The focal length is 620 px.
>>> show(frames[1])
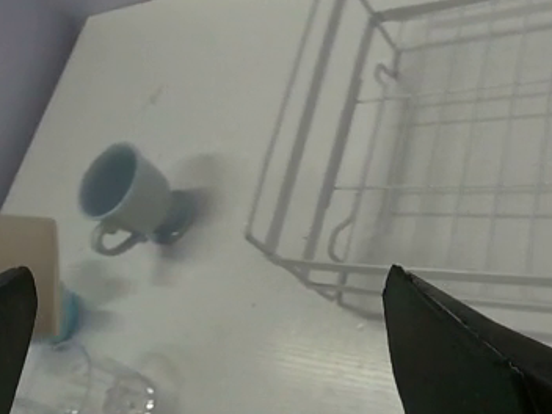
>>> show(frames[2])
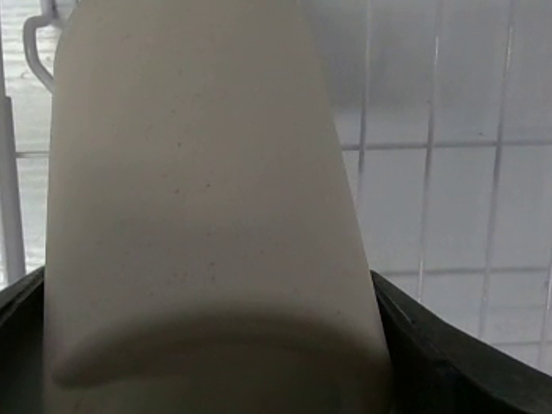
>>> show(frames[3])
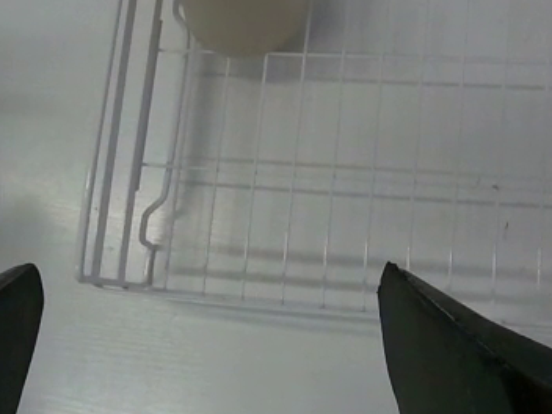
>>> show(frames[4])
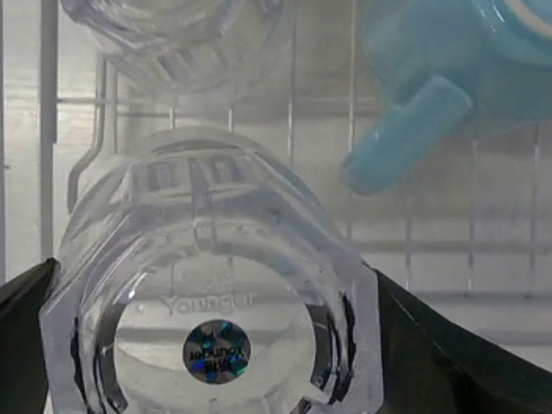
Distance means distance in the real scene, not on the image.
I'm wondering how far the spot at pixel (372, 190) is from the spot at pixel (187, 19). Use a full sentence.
The Euclidean distance from the spot at pixel (187, 19) to the spot at pixel (372, 190) measures 8.9 cm.
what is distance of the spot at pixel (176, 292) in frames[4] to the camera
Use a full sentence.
The camera sees the spot at pixel (176, 292) in frames[4] at a depth of 11.3 cm.
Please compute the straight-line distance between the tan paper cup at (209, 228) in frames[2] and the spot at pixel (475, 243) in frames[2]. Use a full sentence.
Measured in 3D, the distance from the tan paper cup at (209, 228) in frames[2] to the spot at pixel (475, 243) in frames[2] is 21.8 cm.
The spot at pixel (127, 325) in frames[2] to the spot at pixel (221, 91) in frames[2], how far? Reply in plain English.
Straight-line distance, the spot at pixel (127, 325) in frames[2] to the spot at pixel (221, 91) in frames[2]: 5.4 cm.
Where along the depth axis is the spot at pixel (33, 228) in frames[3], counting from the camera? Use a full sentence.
Seen from the camera, the spot at pixel (33, 228) in frames[3] lies at a depth of 46.8 cm.
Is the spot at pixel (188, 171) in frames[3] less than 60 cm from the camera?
yes
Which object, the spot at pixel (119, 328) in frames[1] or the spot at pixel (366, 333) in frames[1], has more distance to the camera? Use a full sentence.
Comparing how far the spot at pixel (119, 328) in frames[1] and the spot at pixel (366, 333) in frames[1] are from the camera, the farther is the spot at pixel (119, 328) in frames[1].
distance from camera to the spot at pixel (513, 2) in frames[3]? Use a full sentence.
By my estimate, the spot at pixel (513, 2) in frames[3] is 46.6 cm from the camera.
